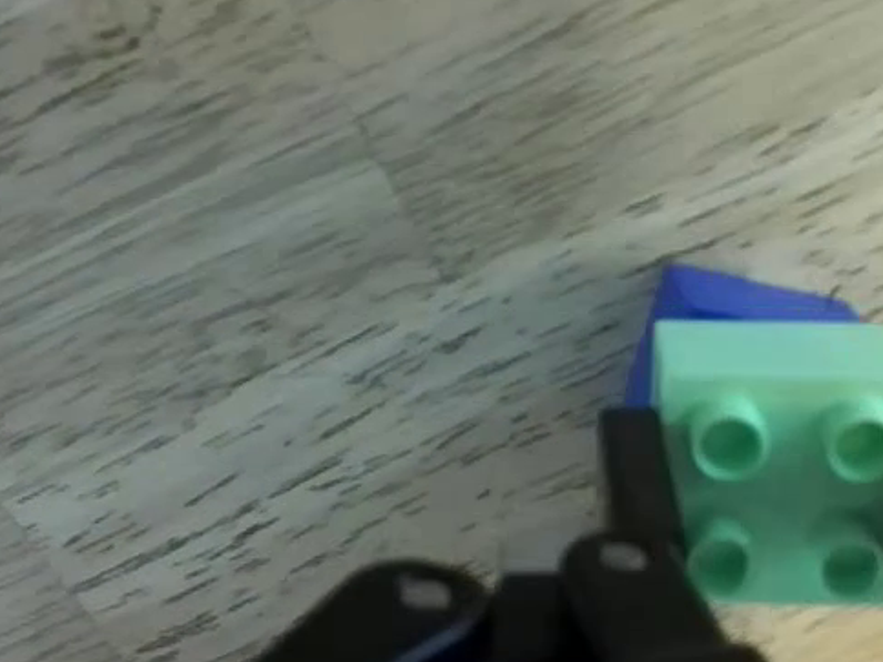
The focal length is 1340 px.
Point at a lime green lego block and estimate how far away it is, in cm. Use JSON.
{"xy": [794, 398], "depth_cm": 16.0}
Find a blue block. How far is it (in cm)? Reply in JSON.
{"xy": [712, 298], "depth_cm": 19.5}
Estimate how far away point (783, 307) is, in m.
0.20
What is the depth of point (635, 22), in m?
0.19
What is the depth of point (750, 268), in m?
0.21
